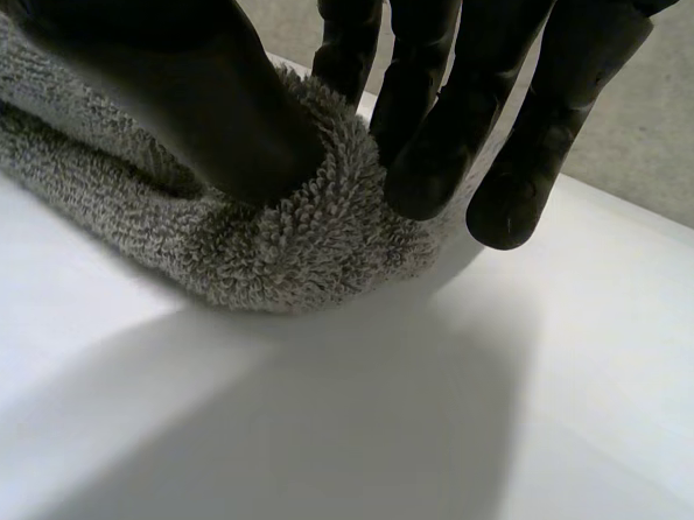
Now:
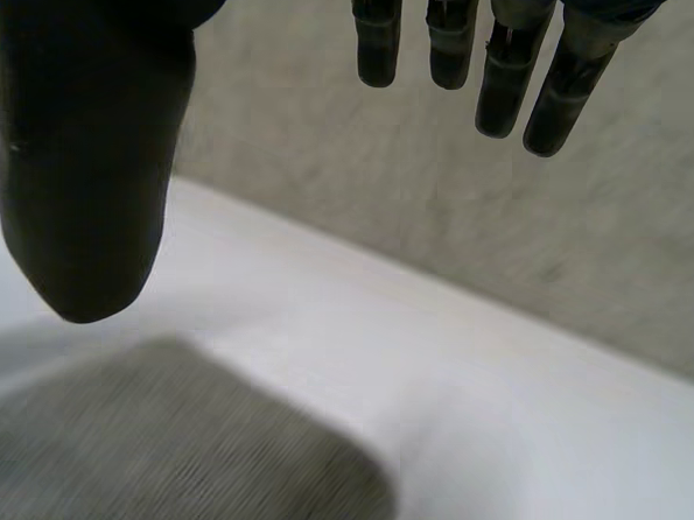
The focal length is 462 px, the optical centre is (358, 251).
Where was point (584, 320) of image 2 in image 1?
[602, 167]
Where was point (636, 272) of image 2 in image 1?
[667, 111]
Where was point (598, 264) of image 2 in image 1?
[626, 102]
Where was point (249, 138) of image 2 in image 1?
out of view
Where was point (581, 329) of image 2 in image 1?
[596, 178]
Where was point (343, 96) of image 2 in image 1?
out of view
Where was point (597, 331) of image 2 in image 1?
[614, 180]
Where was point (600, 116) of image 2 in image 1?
out of view
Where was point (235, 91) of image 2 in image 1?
out of view
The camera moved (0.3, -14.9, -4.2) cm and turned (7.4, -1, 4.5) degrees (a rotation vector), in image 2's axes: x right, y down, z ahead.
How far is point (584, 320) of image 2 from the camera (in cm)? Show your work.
Match in image 1: (602, 167)
Lens distortion: small
Without the rotation = (602, 167) rotated by (-7.4, 1, -4.5) degrees = (603, 208)
Shift in y = 208 − 320 = -112 px
Pixels from centre = 208 − 251 = -43 px
Depth = (focal length × move down − pixels from centre × move ahead) ÷ shift = (462 × (-14.9) − (-43) × (-4.2)) ÷ (-112) = (-6883.8 − 180.6) ÷ (-112) = -7064.4 ÷ (-112) = 63.1 cm
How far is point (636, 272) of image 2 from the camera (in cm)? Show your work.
Match in image 1: (667, 111)
Lens distortion: small
Without the rotation = (667, 111) rotated by (-7.4, 1, -4.5) degrees = (659, 149)
Shift in y = 149 − 272 = -123 px
Pixels from centre = 149 − 251 = -102 px
Depth = (focal length × move down − pixels from centre × move ahead) ÷ shift = (462 × (-14.9) − (-102) × (-4.2)) ÷ (-123) = (-6883.8 − 428.4) ÷ (-123) = -7312.2 ÷ (-123) = 59.4 cm
